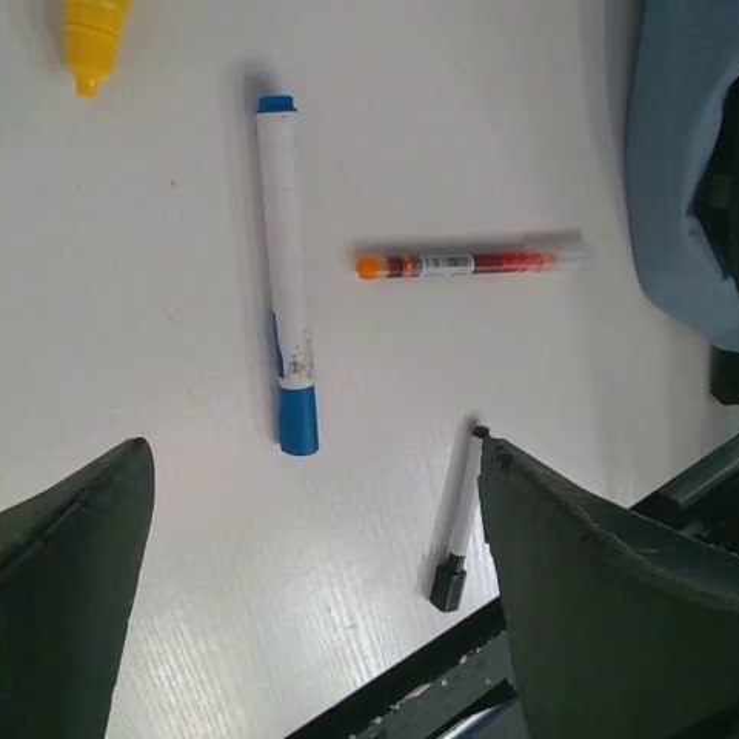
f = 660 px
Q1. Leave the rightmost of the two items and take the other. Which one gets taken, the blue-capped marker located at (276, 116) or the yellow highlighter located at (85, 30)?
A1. the yellow highlighter

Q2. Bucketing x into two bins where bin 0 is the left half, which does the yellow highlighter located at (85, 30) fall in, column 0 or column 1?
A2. column 0

